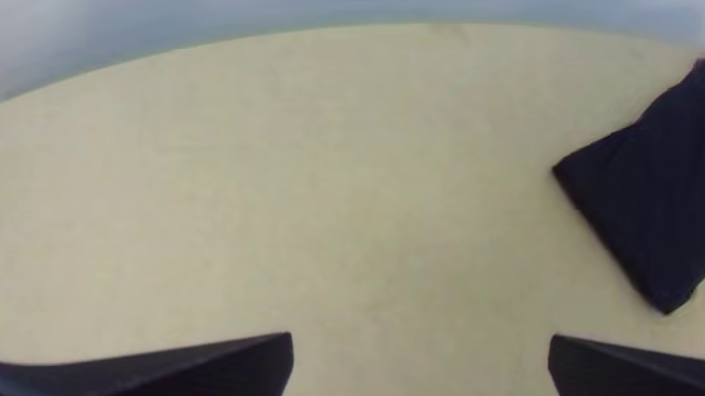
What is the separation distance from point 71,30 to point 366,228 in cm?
50.0

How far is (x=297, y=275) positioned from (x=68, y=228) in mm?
213

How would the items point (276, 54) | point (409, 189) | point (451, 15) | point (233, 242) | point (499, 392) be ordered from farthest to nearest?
point (451, 15) > point (276, 54) > point (409, 189) > point (233, 242) > point (499, 392)

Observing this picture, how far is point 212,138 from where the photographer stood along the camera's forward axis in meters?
0.377

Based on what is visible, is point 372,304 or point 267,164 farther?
point 267,164

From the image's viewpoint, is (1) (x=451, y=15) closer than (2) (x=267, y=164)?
No

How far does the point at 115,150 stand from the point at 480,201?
1.110ft

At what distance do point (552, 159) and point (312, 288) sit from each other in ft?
0.865

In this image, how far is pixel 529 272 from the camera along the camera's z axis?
33.4 cm

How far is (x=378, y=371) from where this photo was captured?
28.7cm

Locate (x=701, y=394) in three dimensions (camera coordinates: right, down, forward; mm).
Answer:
(49, 27, 42)

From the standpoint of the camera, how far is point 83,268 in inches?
12.05

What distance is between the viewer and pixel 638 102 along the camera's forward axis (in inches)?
18.39

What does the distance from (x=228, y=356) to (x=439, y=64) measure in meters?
0.426

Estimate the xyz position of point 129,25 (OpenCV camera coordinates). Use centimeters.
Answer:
(-31.3, -23.9, 50.9)

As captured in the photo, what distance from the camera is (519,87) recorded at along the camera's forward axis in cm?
44.6

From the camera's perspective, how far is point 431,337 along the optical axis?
0.301m

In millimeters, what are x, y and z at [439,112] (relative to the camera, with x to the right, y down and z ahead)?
(83, -84, 413)

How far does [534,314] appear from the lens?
1.033 ft

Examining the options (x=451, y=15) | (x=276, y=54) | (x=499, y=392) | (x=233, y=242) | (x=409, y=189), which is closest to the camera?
(x=499, y=392)

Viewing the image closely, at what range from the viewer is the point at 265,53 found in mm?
436

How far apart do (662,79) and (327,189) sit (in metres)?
0.523

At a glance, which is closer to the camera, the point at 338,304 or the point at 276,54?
the point at 338,304
